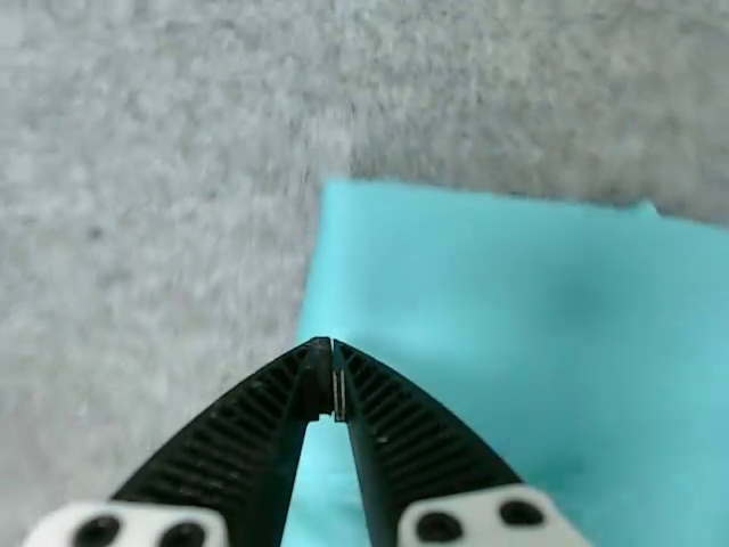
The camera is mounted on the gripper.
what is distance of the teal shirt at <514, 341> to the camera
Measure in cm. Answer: Approximately 15.3 cm.
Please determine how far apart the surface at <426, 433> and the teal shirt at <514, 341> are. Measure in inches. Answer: My estimate is 2.7 in.
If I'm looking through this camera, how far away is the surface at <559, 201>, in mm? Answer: Maybe 149 mm.
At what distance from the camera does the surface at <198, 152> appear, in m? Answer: Close to 0.146 m.
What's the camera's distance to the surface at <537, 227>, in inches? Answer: The surface at <537, 227> sits about 5.7 in away.
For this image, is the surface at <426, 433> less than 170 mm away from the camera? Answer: yes
